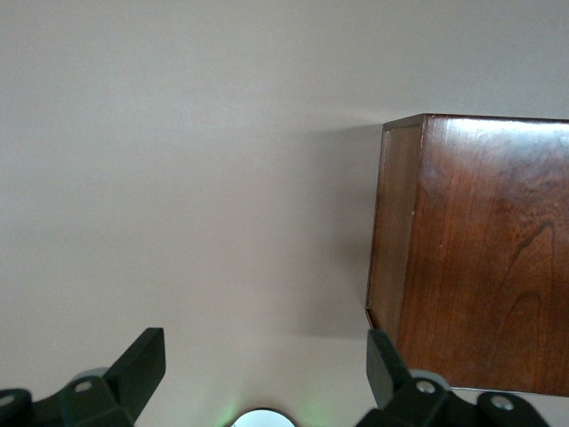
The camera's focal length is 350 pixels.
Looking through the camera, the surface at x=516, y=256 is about 41.0 centimeters away.
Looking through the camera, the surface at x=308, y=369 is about 69.2 centimeters away.
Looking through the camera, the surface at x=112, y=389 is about 11.2 centimeters away.
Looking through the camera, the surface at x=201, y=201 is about 63.4 centimeters away.
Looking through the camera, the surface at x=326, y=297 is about 65.9 centimeters away.
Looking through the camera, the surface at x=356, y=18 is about 55.9 centimeters away.
